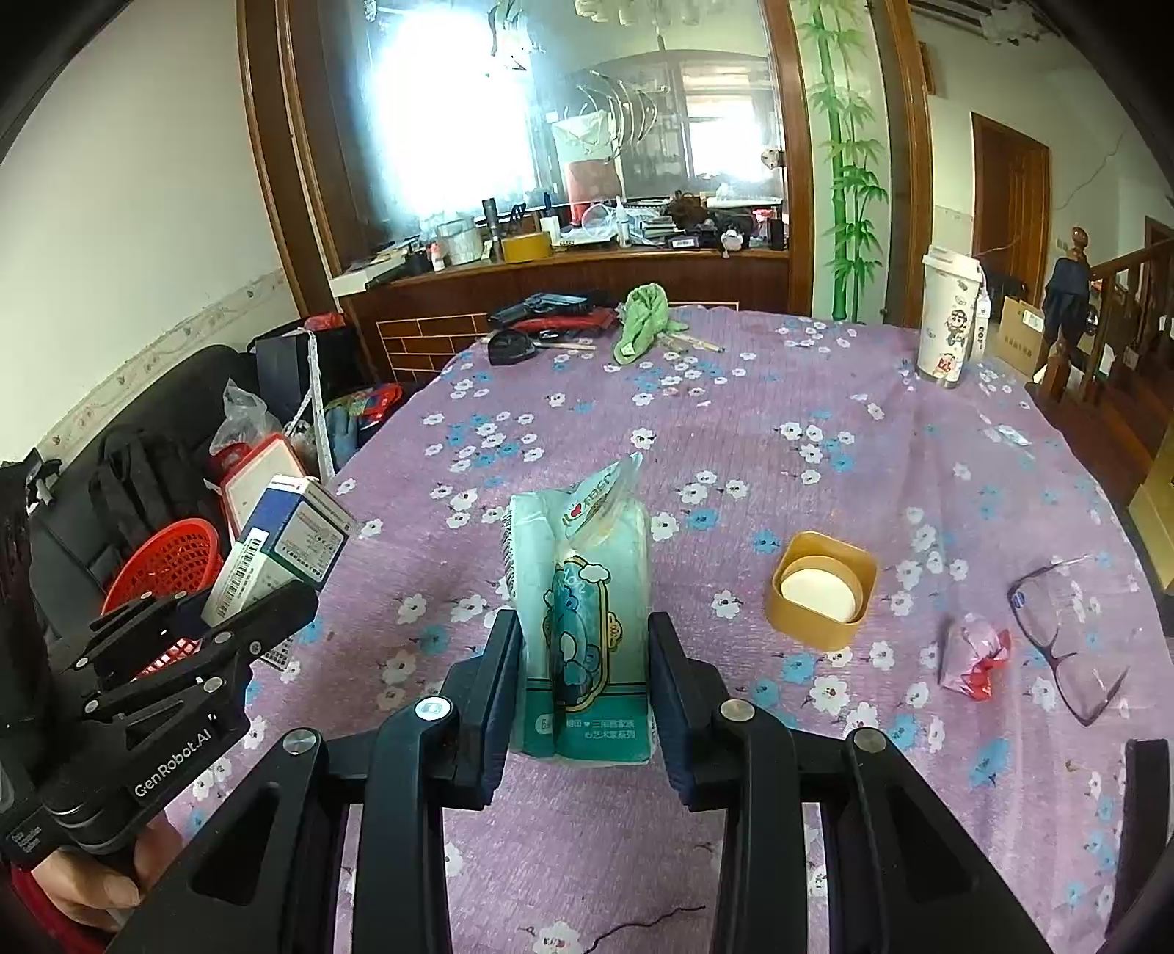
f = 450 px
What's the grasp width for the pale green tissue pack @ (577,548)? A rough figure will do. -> 32 mm.
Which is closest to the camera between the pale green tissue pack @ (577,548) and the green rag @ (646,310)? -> The pale green tissue pack.
